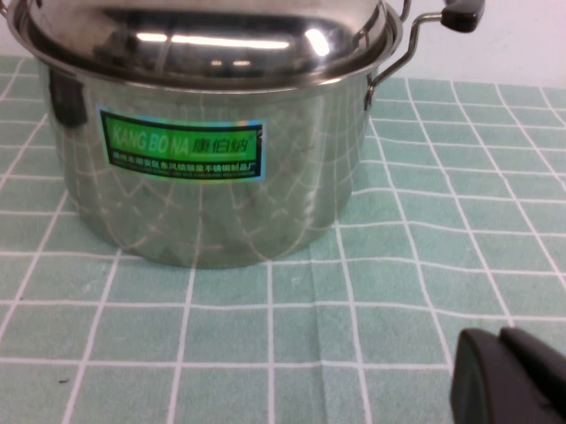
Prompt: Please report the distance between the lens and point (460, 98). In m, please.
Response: 0.550 m

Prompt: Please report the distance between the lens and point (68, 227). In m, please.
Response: 0.354 m

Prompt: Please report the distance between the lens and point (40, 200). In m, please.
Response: 0.372 m

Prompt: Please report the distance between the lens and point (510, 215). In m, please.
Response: 0.409 m

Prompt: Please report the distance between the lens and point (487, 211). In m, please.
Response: 0.409 m

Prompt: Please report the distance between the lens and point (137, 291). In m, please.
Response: 0.318 m

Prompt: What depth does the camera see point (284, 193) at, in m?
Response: 0.318 m

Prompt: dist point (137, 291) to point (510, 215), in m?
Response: 0.278 m

